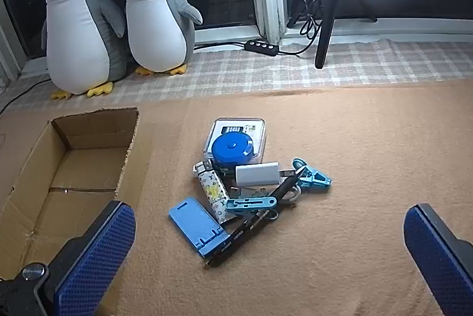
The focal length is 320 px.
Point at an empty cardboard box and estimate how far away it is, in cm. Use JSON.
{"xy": [24, 208], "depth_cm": 31.7}
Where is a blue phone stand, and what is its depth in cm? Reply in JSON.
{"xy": [197, 227], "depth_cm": 32.7}
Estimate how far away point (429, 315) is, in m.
0.227
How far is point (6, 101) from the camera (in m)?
0.591
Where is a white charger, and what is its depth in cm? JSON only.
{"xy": [257, 175], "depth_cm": 33.3}
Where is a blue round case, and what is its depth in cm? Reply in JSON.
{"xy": [233, 149], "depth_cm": 36.7}
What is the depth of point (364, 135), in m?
0.415
